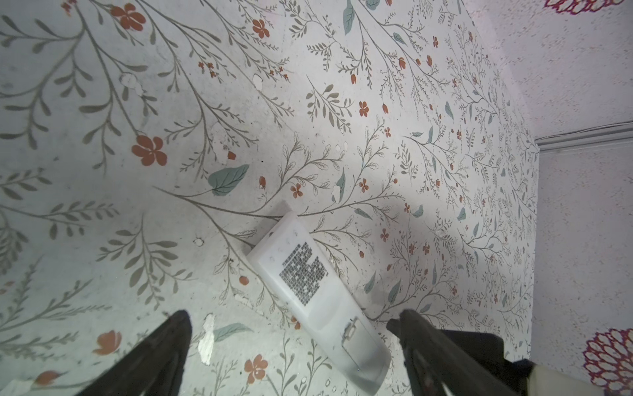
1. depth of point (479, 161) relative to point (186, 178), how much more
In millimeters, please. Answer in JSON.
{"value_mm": 268}
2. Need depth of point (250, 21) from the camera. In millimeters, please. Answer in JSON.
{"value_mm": 177}
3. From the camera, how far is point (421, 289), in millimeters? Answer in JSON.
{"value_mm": 295}
